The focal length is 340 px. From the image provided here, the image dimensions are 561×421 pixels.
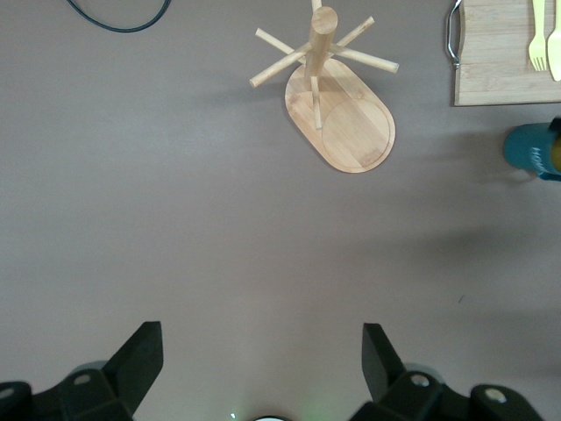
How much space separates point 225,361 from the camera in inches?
26.97

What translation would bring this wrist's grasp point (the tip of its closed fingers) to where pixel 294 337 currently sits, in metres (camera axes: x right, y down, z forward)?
(0.032, 0.181, 0.507)

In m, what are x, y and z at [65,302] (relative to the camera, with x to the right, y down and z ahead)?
(-0.435, 0.175, 0.673)

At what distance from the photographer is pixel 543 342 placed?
2.156 ft

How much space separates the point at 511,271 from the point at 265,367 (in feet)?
1.680

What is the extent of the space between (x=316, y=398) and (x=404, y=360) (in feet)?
0.641

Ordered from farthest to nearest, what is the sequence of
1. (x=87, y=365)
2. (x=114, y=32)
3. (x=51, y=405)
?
(x=87, y=365) > (x=114, y=32) > (x=51, y=405)

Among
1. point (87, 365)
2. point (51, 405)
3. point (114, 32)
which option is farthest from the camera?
point (87, 365)

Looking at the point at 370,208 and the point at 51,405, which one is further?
the point at 370,208

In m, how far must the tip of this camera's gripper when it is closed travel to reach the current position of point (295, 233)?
0.475

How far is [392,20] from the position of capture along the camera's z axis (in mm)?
571

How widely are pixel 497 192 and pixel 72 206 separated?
2.595 ft

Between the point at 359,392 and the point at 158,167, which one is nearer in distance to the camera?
the point at 158,167

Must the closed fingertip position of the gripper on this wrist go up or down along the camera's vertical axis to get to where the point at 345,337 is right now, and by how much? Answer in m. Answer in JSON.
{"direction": "down", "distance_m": 0.180}

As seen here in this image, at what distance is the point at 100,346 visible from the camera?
2.254 ft

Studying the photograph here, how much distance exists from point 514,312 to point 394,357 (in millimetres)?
682

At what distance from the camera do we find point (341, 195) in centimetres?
62.3

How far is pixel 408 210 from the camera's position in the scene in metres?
0.623

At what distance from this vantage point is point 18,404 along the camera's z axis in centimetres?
9.5

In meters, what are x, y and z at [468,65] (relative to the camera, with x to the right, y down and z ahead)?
(0.310, -0.249, 0.564)

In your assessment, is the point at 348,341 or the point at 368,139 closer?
the point at 368,139

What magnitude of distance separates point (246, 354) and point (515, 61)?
717 millimetres

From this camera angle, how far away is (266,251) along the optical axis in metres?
0.644

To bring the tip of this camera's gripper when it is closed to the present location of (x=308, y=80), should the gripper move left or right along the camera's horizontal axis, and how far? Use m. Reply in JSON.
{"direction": "right", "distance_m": 0.051}

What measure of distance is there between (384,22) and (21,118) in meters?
0.669

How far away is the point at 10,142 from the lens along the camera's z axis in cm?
62.4

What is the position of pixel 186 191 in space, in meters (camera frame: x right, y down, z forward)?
(-0.180, -0.042, 0.630)
